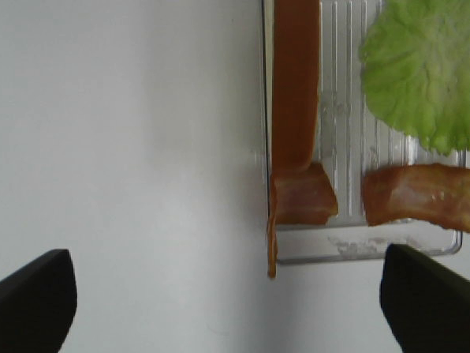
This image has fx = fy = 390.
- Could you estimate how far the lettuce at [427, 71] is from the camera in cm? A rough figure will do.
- Approximately 27 centimetres.
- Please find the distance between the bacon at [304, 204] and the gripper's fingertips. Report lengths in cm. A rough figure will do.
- Approximately 20 centimetres.
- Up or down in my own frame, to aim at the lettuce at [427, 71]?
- Up.
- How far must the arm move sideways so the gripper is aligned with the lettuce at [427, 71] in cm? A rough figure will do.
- 14 centimetres right.
